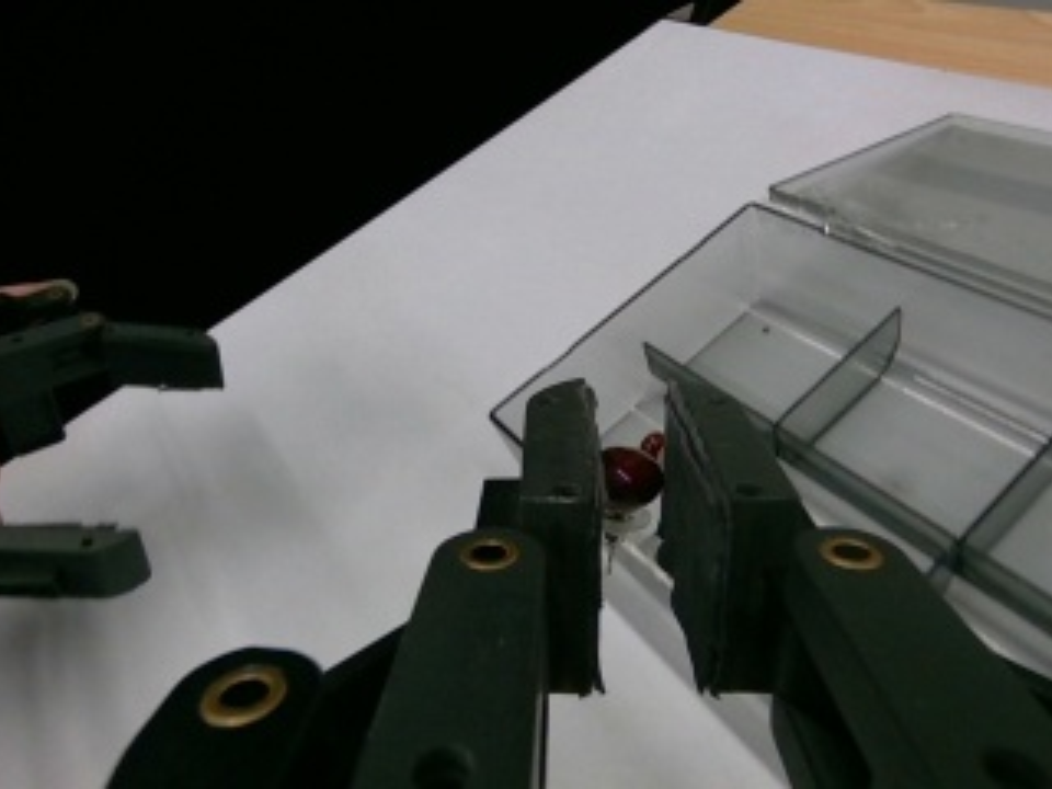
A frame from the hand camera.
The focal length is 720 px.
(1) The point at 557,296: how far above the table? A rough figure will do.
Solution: Around 0.00 m.
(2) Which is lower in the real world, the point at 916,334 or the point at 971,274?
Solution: The point at 916,334.
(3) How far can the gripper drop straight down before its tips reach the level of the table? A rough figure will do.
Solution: Around 0.11 m.
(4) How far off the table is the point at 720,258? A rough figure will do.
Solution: Around 0.03 m.
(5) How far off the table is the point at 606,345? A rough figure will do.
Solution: Around 0.04 m.
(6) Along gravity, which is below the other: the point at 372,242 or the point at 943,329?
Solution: The point at 372,242.
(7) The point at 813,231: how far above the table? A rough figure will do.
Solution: Around 0.04 m.
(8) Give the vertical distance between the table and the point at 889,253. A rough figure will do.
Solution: Around 0.04 m.
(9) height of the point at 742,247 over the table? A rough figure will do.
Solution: Around 0.03 m.
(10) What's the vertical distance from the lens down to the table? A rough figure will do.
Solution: Around 0.20 m.
